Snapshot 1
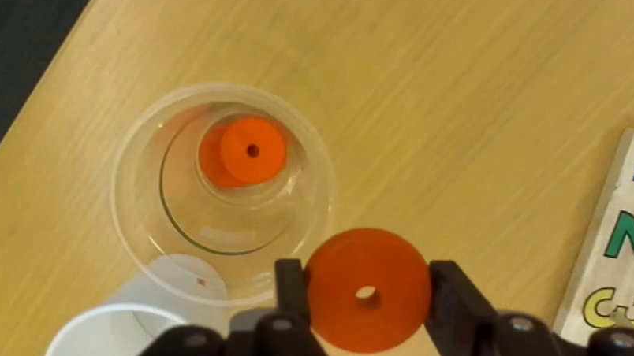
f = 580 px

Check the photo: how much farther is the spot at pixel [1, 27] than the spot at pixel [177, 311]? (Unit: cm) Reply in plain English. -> It's 104.8 cm farther away.
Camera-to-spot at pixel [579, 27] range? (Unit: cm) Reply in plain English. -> It's 33.4 cm away.
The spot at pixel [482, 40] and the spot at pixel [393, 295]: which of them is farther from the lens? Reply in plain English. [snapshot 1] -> The more distant is the spot at pixel [482, 40].
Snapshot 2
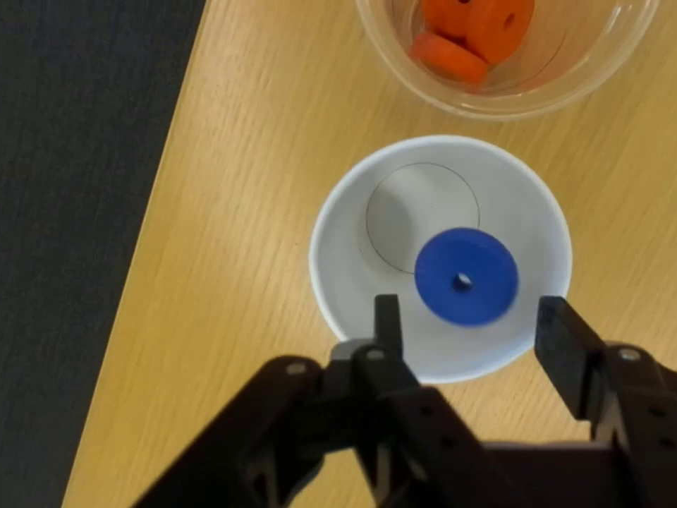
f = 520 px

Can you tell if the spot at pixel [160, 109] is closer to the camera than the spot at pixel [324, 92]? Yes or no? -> No
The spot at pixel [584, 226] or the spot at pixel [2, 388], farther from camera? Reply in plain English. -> The spot at pixel [2, 388] is the more distant one.
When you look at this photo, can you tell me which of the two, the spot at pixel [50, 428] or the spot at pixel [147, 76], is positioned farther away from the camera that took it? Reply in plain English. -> The more distant is the spot at pixel [50, 428].
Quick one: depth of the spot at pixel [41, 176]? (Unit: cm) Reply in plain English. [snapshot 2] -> Roughly 139.2 cm.
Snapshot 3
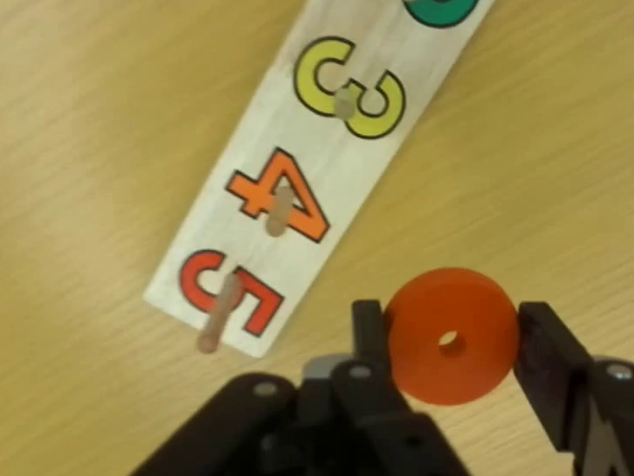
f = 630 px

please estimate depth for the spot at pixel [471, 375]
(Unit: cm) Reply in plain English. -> Estimated at 16.4 cm.
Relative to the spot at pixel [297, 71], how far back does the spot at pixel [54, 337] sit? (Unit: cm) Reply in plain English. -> The spot at pixel [54, 337] sits 4.9 cm further back.
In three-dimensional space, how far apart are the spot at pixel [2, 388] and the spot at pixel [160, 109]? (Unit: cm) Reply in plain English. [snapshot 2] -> approx 93.8 cm
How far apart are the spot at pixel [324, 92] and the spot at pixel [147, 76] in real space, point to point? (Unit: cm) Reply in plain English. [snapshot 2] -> The distance is about 117.9 cm.
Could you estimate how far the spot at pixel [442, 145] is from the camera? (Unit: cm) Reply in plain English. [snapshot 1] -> The spot at pixel [442, 145] sits about 34.5 cm away.
